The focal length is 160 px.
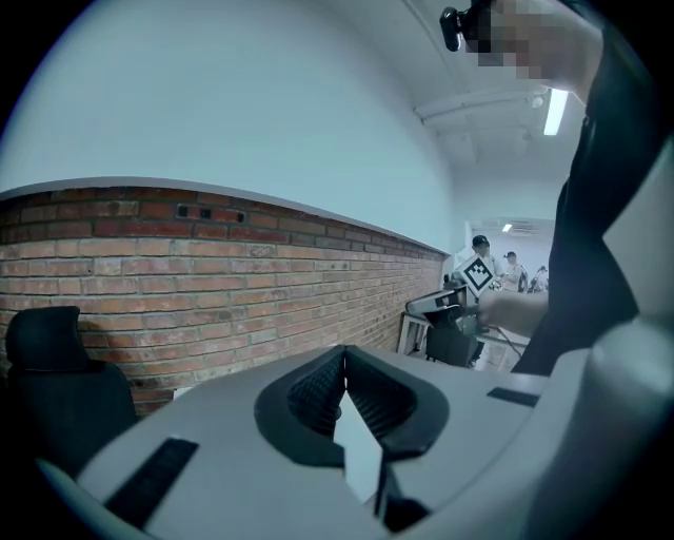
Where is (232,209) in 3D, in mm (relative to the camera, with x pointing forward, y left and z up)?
(477, 369, 208)

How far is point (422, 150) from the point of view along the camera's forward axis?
4.113ft

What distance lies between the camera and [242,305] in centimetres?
53.8

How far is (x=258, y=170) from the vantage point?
395 millimetres

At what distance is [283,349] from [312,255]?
45.8cm

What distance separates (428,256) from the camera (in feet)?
6.21

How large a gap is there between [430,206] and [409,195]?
55.5 cm

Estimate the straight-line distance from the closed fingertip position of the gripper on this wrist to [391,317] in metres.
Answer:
1.38

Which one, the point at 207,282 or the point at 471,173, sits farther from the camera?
the point at 471,173

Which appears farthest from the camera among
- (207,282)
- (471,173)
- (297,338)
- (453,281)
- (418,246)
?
(471,173)

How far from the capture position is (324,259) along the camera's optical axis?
782mm

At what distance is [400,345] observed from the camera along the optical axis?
1516mm

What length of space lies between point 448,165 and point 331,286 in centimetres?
300.6

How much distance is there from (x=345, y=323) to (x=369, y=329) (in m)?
0.29

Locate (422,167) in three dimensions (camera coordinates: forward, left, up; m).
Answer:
(1.249, -0.801, 0.962)

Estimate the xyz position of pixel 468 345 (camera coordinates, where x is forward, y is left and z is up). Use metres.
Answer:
(0.939, -0.986, -0.581)

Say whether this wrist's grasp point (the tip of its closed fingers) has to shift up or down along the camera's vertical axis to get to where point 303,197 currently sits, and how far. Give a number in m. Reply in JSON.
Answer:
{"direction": "up", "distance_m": 0.297}

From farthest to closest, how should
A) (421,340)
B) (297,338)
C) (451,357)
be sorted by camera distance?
(421,340) → (451,357) → (297,338)

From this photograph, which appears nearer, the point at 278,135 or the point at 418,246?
the point at 278,135

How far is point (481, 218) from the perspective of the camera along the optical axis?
7.047ft

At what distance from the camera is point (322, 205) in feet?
1.86

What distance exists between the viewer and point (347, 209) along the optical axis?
65.1cm

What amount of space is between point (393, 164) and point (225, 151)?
93.3cm

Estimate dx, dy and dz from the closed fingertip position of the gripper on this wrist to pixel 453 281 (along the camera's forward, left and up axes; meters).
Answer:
(0.198, -0.248, 0.026)

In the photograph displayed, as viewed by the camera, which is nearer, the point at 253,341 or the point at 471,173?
the point at 253,341

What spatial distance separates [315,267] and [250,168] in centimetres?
48.8

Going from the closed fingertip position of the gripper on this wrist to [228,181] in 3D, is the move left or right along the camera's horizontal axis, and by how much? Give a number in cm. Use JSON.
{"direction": "left", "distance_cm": 30.3}
